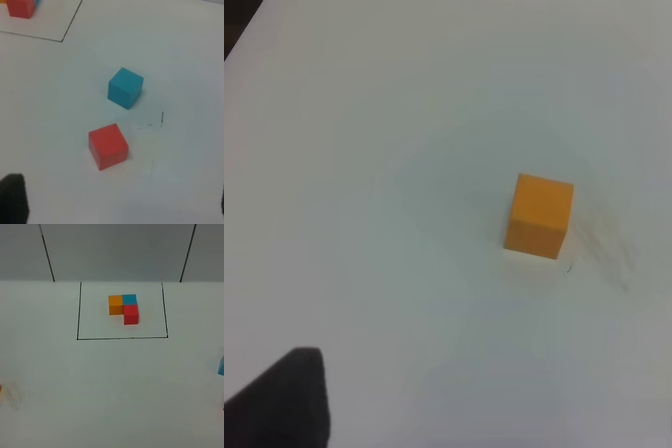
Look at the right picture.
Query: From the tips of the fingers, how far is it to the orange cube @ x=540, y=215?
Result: 6.9 inches
